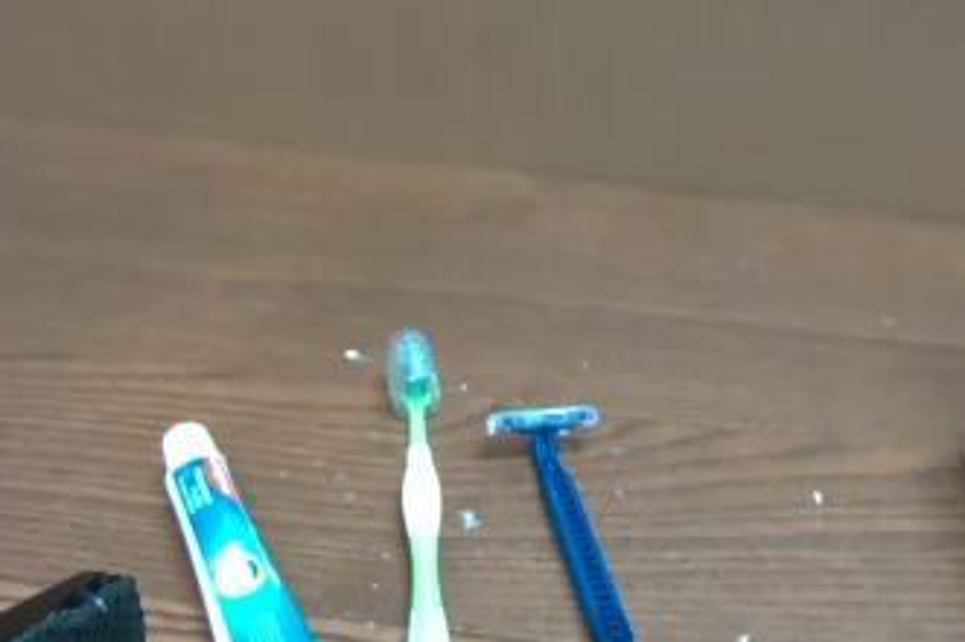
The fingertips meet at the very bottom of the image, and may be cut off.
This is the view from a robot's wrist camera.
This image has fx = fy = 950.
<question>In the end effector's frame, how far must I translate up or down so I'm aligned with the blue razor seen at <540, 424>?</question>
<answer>down 137 mm</answer>
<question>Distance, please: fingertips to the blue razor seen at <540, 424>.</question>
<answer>278 mm</answer>
